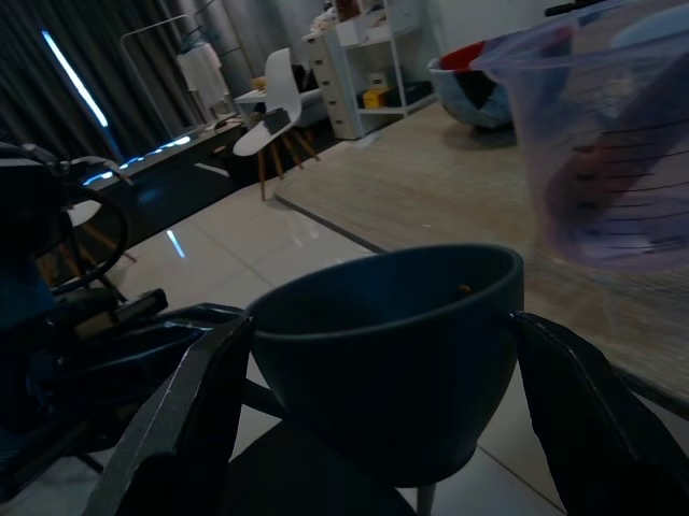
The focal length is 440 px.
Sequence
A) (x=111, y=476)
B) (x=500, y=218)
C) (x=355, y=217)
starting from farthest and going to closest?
(x=355, y=217)
(x=500, y=218)
(x=111, y=476)

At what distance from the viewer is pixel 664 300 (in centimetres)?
16.4

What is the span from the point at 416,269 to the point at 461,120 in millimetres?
287

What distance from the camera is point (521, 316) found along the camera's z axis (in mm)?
95

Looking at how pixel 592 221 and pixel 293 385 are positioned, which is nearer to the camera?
pixel 293 385

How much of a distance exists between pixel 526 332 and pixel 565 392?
1.6 cm

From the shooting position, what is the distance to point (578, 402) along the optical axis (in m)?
0.076

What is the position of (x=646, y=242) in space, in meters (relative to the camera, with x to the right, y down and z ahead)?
(0.125, -0.003, 0.179)

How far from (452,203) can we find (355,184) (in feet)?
0.388

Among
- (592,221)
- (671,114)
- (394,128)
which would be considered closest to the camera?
(671,114)

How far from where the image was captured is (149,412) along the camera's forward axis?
0.071 meters

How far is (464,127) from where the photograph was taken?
16.92 inches

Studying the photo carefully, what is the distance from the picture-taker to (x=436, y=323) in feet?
0.313

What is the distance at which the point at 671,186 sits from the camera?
16.3cm

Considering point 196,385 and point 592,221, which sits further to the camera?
point 592,221

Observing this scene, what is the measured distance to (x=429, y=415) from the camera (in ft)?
0.353

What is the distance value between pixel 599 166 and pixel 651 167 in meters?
0.017

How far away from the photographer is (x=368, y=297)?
158 millimetres

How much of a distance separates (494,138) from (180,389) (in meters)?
0.365

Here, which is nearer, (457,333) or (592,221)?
(457,333)

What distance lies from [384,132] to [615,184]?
0.362m

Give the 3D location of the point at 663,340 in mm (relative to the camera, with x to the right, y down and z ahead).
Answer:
(110, 31, 150)

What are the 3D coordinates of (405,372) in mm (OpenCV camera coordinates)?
(14, 28, 99)
